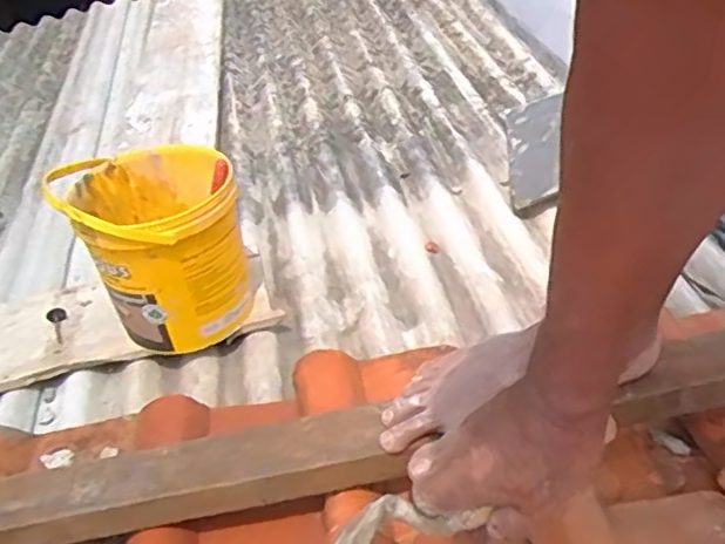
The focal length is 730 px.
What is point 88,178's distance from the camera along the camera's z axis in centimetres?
85.8

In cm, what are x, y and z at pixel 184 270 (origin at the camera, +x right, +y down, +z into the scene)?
(-19.5, -0.2, 80.4)

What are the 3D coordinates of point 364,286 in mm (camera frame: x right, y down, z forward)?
(2, 19, 965)

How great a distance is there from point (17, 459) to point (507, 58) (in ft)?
3.887

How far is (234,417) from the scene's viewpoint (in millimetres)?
770

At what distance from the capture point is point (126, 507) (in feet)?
2.041

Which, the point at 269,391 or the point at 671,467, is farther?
the point at 269,391

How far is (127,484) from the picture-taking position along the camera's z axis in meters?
0.633

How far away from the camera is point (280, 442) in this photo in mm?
644

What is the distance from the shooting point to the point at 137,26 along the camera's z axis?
6.010 feet

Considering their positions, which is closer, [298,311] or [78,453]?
[78,453]

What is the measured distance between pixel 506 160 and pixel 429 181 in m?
0.130

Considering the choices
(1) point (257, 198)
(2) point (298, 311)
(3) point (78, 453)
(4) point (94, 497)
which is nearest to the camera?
(4) point (94, 497)

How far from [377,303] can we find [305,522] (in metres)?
0.335

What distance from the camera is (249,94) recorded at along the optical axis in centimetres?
150.5

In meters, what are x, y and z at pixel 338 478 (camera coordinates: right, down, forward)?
(-0.021, 0.180, 0.639)

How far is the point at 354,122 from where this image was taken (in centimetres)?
136.3

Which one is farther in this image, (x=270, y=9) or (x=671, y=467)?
(x=270, y=9)

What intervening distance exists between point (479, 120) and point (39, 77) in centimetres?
102.3

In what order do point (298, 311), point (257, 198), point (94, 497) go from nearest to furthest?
point (94, 497) → point (298, 311) → point (257, 198)

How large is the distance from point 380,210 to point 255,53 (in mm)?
720

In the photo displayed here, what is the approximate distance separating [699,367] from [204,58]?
4.188ft

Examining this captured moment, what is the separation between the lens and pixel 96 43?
1792mm
